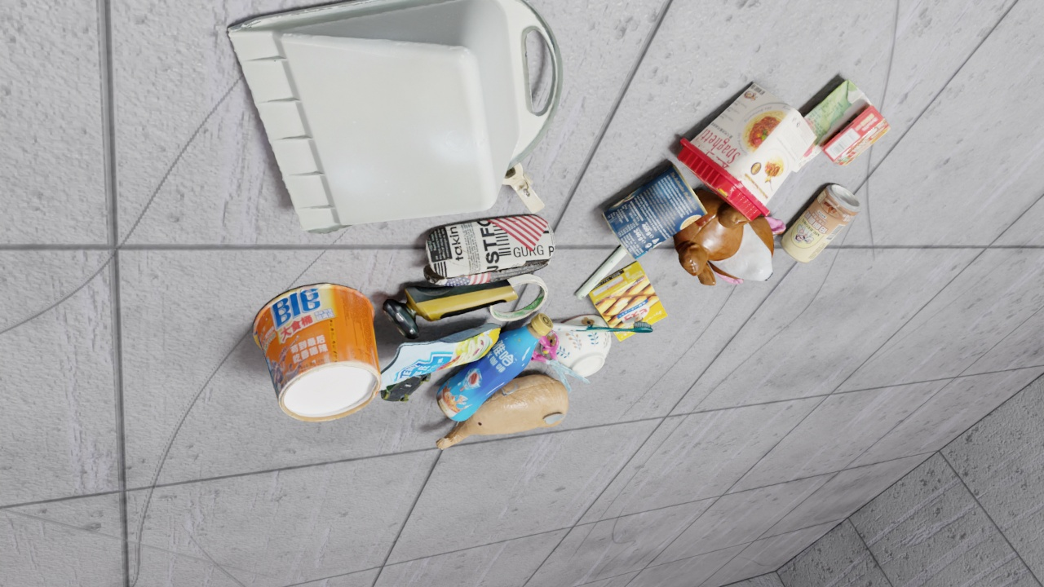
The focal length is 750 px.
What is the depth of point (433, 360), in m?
0.985
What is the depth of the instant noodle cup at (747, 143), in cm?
89.8
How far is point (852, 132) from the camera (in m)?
0.951
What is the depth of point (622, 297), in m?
1.117
